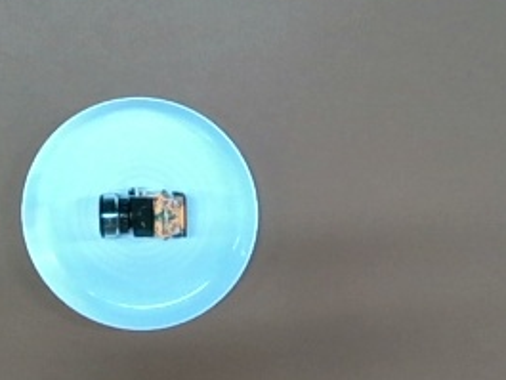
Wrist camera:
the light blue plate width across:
18.4 centimeters
